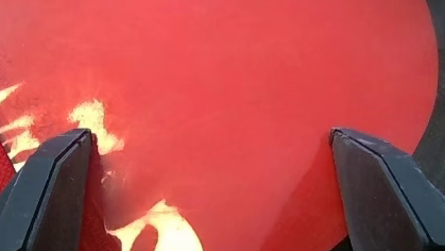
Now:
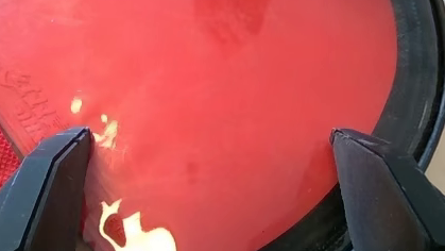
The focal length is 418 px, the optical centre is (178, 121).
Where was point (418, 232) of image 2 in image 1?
on the gripper
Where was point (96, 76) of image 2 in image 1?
[105, 104]
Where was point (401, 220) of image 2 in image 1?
on the gripper
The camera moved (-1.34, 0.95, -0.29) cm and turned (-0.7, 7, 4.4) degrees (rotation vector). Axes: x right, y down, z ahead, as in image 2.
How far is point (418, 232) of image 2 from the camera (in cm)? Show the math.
Same point in image 1: it moves with the camera, so can't triangulate
Depth ≈ 7.6 cm
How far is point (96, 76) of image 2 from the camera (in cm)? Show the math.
Same point in image 1: (105, 104)
Lens distortion: small
Corrected for the turn = (105, 104) rotated by (0.7, -7, -4.4) degrees = (50, 106)
Parallax in x = 50 - 96 = -46 px
Pixels from centre = 50 - 178 = -128 px
Depth = (focal length × move right - pixels from centre × move ahead) / parallax = (418 × (-1.34) - (-128) × (-0.29)) / (-46) = (-560.12 - 37.12) / (-46) = -597.24 / (-46) = 13.0 cm
